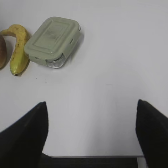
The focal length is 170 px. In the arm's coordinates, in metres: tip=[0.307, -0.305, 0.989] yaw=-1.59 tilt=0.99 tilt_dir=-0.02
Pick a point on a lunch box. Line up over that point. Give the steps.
Lunch box: pixel (52, 40)
Going straight down, the gripper lands at: (90, 159)
Offset right in the picture ≈ -0.089 m
Offset up in the picture ≈ 0.254 m
Picture right, in the arm's axes = (cos(yaw), sin(yaw)) = (cos(-1.59), sin(-1.59)) = (-0.019, -1.000)
Picture up, in the arm's axes = (-sin(yaw), cos(yaw)) = (1.000, -0.019)
Move = offset right × picture right + offset up × picture up = -0.089 × (-0.019, -1.000) + 0.254 × (1.000, -0.019) = (0.256, 0.084) m
Goal = tip + move = (0.307, -0.305) + (0.256, 0.084) = (0.563, -0.221) m
Length of the move = √(0.256² + 0.084²) = 0.269 m
Lined up before moving (within 0.02 m)? 0.269 ≥ 0.02, so no
